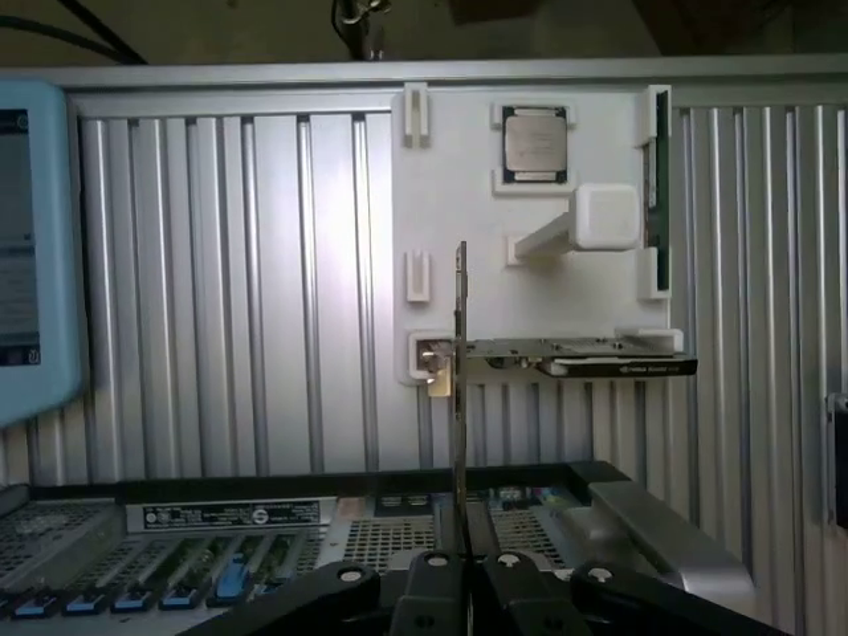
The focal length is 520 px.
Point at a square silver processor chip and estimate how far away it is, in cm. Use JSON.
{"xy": [534, 131], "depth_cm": 35.2}
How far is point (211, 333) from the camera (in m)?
0.366
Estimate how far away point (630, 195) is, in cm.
22.7
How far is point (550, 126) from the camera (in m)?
0.353
